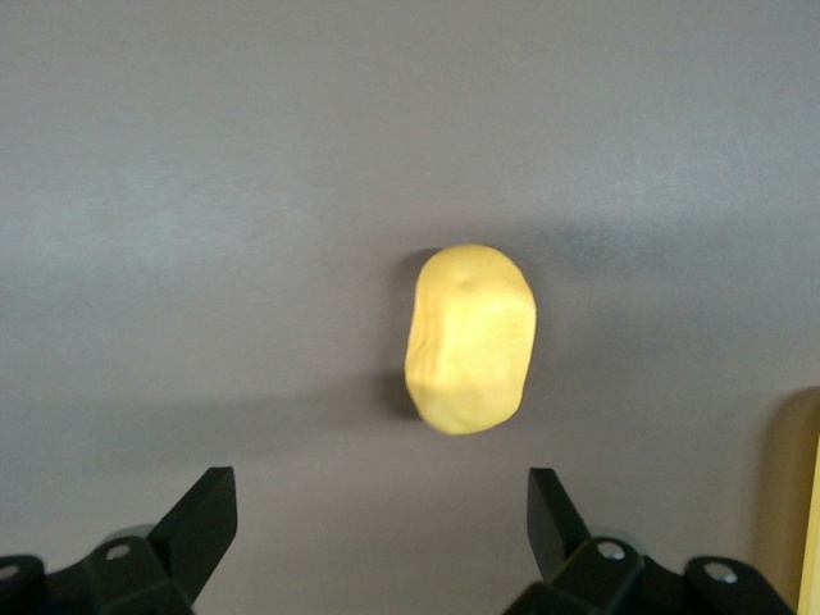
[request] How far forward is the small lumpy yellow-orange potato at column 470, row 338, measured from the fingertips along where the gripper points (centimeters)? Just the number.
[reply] 5.6
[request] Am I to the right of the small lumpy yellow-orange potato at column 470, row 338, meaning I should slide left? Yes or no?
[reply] No
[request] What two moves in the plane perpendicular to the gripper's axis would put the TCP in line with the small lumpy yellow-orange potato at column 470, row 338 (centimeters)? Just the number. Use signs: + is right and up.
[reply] [3.5, 4.6]
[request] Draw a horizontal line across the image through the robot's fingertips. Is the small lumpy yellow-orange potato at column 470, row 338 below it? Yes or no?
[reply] No
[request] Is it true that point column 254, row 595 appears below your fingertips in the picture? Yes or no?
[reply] Yes
